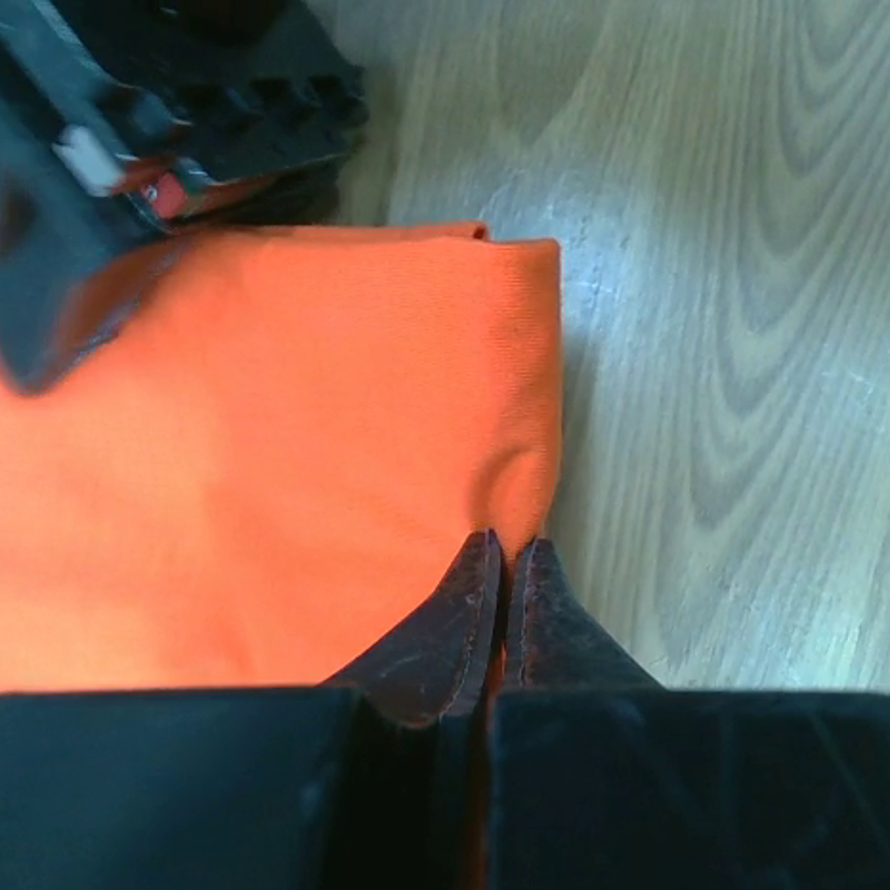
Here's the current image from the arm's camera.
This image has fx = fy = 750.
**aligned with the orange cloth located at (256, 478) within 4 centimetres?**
nope

